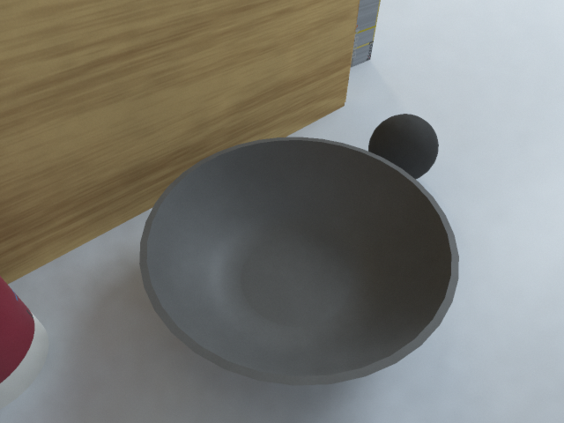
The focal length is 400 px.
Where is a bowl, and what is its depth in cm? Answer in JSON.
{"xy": [299, 261], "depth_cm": 21.3}
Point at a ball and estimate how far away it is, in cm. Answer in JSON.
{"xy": [406, 144], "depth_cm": 23.3}
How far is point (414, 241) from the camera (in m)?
0.195
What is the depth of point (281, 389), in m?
0.170
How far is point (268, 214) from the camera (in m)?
0.230
